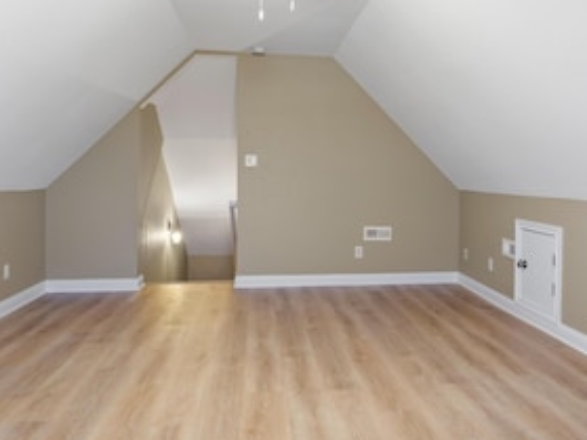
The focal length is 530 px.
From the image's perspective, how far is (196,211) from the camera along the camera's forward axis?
9.39 meters

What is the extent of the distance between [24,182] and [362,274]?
330cm

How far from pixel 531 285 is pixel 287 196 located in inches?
102

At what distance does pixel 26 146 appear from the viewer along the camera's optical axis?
430 cm

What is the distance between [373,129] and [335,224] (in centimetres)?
109

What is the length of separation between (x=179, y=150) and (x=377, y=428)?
20.1ft

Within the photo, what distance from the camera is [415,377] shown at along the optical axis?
3.12 m

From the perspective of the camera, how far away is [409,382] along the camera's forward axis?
3060mm

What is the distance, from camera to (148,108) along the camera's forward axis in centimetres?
597

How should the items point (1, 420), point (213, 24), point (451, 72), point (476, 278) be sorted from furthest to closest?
point (476, 278) > point (213, 24) > point (451, 72) > point (1, 420)

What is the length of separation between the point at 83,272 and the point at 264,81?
264cm

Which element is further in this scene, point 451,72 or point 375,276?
point 375,276

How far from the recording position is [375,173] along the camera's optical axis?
5569mm

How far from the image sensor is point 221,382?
318 centimetres

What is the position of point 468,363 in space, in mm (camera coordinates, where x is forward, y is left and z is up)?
(3325, -1125, -891)

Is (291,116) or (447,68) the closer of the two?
(447,68)

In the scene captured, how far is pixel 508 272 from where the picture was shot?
177 inches

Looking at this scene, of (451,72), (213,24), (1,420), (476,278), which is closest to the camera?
(1,420)

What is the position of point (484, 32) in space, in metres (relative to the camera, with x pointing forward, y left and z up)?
(2.91, -1.13, 1.10)

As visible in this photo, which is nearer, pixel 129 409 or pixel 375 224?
pixel 129 409

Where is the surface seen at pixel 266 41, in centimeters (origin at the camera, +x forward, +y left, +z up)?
(486, 23, 169)

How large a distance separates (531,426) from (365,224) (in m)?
3.28

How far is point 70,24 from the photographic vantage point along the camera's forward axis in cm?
326
